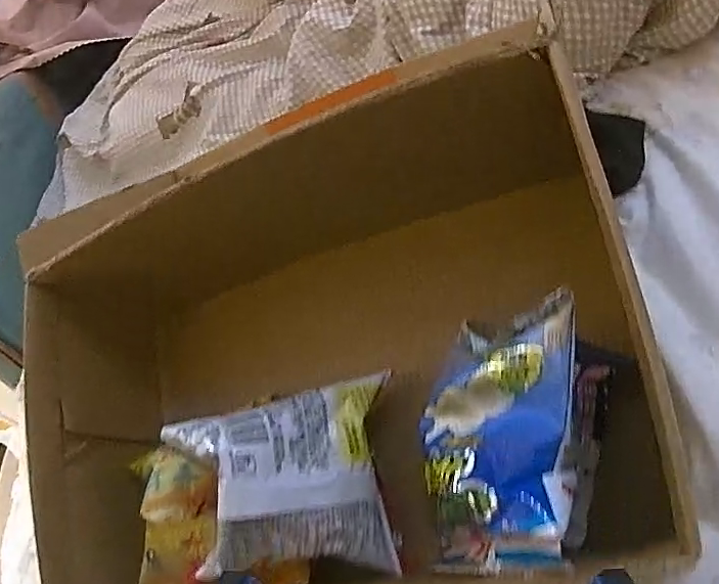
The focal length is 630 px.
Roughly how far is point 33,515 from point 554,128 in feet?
0.975

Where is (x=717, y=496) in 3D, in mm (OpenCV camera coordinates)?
(143, 77, 212)

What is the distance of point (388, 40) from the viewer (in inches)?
19.58

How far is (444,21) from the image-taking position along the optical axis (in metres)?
0.453

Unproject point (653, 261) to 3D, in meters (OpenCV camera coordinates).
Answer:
(0.150, -0.021, 0.303)

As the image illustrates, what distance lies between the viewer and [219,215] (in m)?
0.292

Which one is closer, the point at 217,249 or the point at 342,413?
the point at 342,413

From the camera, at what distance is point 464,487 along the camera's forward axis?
20.4 centimetres

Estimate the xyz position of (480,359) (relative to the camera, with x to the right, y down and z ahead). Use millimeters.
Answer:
(44, 25, 229)

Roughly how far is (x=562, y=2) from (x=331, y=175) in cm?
22.6

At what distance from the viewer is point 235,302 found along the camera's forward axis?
0.364 m

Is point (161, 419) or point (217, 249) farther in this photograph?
point (161, 419)

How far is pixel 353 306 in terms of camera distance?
32.7 centimetres

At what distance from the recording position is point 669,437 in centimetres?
15.6

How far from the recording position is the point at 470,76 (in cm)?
22.1

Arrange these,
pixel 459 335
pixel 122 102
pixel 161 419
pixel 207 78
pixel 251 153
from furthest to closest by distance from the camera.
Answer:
pixel 122 102
pixel 207 78
pixel 161 419
pixel 459 335
pixel 251 153

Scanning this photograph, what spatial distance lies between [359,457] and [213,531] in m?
0.083

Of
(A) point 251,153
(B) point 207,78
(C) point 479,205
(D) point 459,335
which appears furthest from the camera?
(B) point 207,78

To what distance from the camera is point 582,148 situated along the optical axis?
0.191 meters

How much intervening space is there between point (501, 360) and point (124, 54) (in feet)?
2.494

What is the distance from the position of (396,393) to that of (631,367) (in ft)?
0.368

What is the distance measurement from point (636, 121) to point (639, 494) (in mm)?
240

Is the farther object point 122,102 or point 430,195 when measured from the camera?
point 122,102
